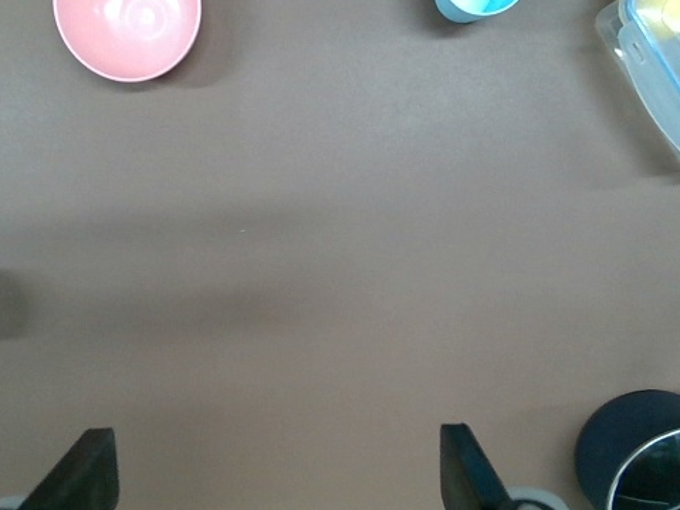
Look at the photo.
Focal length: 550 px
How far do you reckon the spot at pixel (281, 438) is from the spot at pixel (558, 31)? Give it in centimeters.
51.6 centimeters.
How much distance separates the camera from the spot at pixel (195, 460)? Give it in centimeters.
63.1 centimeters.
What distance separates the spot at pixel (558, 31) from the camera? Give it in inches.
21.0 inches.
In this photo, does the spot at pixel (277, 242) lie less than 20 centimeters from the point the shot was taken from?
No.
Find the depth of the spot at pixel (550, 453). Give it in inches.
24.8 inches.
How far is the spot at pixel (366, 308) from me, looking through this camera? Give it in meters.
0.593 meters.
